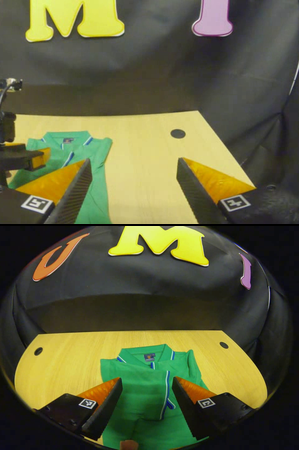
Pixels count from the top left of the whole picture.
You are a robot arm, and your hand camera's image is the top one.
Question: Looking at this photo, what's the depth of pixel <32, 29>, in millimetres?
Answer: 420 millimetres

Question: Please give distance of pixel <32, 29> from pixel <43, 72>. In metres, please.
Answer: 0.185 metres

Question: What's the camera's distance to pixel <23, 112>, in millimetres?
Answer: 597 millimetres

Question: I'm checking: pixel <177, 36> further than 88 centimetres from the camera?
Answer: no

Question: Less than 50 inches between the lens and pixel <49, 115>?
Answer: yes

